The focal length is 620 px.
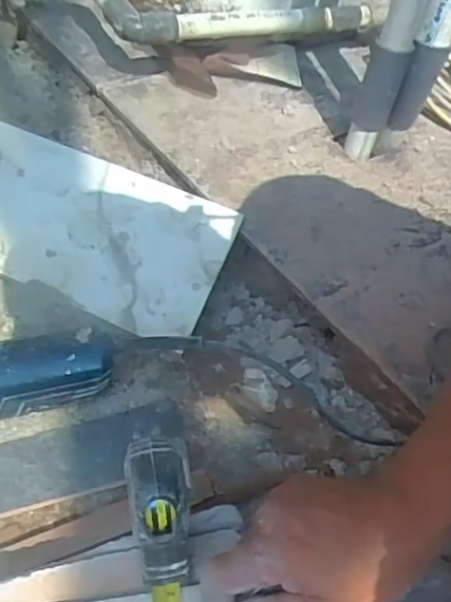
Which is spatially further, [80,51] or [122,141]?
[80,51]

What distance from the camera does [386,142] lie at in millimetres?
759

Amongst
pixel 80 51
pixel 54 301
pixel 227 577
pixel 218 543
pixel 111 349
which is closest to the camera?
pixel 227 577

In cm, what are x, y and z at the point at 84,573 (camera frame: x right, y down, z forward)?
(-8.8, 17.1, 37.6)

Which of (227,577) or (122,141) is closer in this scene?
(227,577)

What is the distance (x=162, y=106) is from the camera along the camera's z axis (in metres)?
0.777

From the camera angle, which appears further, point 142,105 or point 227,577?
point 142,105

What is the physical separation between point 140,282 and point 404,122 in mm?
390

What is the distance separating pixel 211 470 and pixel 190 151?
38.2cm

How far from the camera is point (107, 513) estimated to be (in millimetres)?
461

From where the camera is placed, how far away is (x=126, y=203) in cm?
62.7

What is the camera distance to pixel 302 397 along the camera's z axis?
55.2 cm

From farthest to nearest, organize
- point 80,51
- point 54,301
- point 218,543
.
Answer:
point 80,51, point 54,301, point 218,543

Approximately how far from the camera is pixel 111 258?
1.918ft

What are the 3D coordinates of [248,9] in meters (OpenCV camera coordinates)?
(0.029, -0.375, 0.835)

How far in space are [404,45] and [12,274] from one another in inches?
18.37

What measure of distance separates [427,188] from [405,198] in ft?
0.124

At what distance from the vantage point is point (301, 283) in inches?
23.19

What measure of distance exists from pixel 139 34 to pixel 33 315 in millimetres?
382

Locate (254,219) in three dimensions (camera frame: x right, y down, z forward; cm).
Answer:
(3.0, -8.2, 64.0)

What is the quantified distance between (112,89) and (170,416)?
1.534ft

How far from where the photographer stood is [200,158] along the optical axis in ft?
2.330

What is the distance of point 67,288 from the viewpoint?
0.563m
